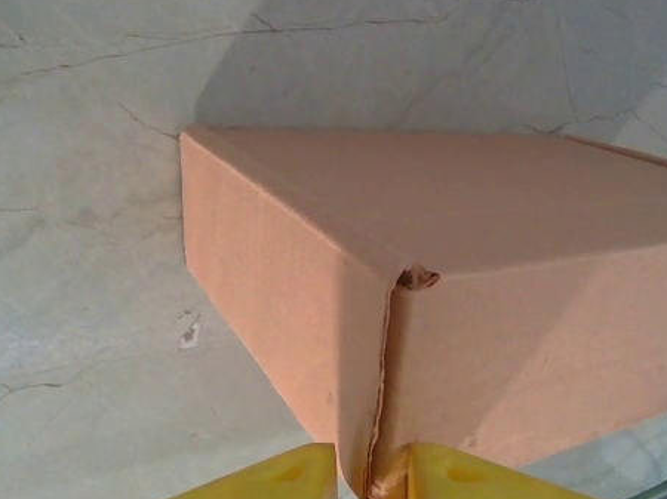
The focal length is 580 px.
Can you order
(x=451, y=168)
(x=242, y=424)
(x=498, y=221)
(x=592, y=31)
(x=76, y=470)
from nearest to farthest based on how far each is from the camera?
1. (x=498, y=221)
2. (x=451, y=168)
3. (x=76, y=470)
4. (x=242, y=424)
5. (x=592, y=31)

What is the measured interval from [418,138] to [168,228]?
0.080m

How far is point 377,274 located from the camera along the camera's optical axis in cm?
8.0

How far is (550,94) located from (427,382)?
0.563 feet

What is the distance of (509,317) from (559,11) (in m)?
0.164

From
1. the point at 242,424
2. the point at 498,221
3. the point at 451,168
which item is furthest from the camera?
the point at 242,424

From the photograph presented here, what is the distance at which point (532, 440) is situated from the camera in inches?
4.11

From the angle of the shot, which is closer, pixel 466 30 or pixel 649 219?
pixel 649 219

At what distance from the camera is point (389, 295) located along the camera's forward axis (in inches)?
3.10

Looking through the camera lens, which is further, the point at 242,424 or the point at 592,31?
the point at 592,31

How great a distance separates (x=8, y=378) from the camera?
158 millimetres

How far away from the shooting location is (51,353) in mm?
161

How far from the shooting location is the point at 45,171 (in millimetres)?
146

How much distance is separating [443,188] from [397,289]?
0.172ft

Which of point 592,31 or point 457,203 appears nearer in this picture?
point 457,203

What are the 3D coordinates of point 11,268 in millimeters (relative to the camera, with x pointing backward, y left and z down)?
(-149, 80, 5)

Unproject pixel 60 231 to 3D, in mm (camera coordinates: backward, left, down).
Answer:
(-152, 69, -4)

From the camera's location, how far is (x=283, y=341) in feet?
0.363

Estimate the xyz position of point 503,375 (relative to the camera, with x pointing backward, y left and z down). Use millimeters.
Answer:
(-94, -28, 21)

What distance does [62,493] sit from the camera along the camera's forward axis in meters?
0.176

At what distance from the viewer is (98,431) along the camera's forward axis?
0.574 ft

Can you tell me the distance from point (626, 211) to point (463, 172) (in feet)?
0.127
